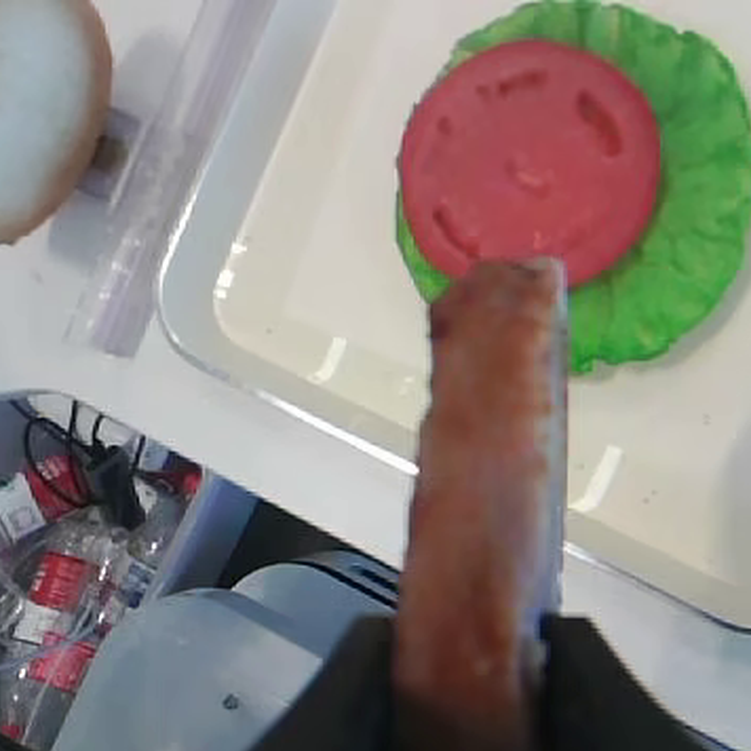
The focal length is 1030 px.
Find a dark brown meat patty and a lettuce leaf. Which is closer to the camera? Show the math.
Dark brown meat patty: pixel (486, 422), depth ≈ 10.5 cm
Lettuce leaf: pixel (688, 233), depth ≈ 32.5 cm
Depths: 10.5 < 32.5
Answer: dark brown meat patty
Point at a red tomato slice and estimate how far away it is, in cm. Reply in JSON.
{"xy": [530, 159], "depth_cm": 32.9}
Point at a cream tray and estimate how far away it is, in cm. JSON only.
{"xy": [741, 475], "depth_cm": 34.4}
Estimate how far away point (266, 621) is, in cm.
64.6
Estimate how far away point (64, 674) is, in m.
0.983
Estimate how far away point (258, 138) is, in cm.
37.3
